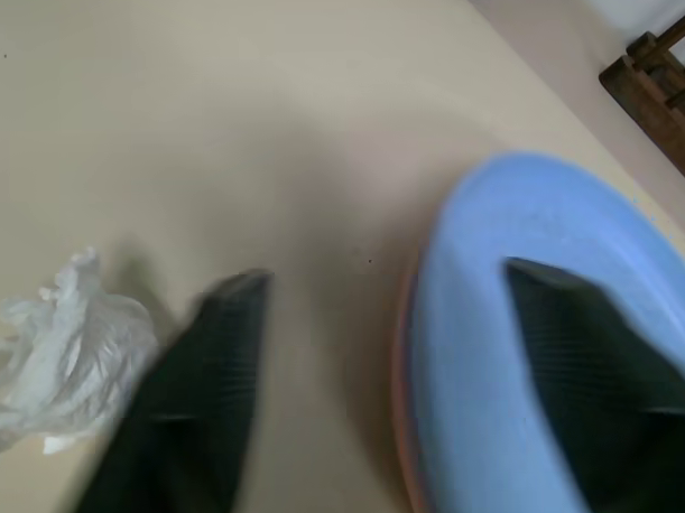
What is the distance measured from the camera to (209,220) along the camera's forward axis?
5.59 inches

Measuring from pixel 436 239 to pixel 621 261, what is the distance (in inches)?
4.96

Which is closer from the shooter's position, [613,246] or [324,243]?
[324,243]

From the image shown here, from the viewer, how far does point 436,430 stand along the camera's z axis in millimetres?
115

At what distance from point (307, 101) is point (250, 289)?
0.125 meters

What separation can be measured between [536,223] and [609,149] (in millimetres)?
177

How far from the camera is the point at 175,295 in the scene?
0.414ft

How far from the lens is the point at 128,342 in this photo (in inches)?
4.04

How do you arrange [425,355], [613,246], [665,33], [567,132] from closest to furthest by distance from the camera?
[425,355]
[613,246]
[567,132]
[665,33]

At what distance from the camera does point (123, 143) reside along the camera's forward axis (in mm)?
140

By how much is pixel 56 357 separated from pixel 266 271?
2.53 inches

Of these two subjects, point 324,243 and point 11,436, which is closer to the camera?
point 11,436

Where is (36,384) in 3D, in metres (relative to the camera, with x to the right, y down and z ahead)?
(-0.066, 0.028, 0.094)

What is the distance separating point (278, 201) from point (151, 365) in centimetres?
9.7

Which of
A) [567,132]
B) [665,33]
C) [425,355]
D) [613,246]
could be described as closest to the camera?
[425,355]

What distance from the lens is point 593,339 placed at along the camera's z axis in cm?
7.0

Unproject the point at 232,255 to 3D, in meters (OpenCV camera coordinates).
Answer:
(-0.035, 0.000, 0.140)

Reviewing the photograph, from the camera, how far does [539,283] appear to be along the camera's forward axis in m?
0.085

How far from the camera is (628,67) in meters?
0.359

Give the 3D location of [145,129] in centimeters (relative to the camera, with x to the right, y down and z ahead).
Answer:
(-6.5, -4.2, 14.6)

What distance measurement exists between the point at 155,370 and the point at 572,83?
37.8 centimetres

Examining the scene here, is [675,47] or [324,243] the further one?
[675,47]

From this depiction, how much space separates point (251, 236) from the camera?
5.75 inches
